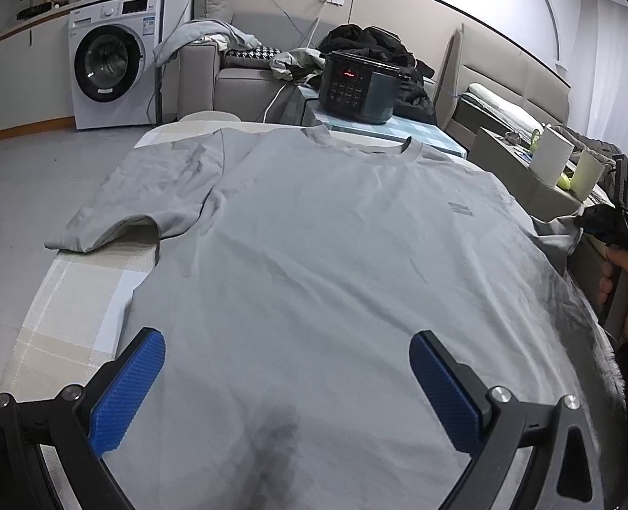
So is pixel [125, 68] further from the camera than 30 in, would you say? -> yes
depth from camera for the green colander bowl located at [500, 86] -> not in this picture
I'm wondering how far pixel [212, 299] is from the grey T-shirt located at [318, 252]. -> 4.9 in
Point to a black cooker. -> [356, 85]
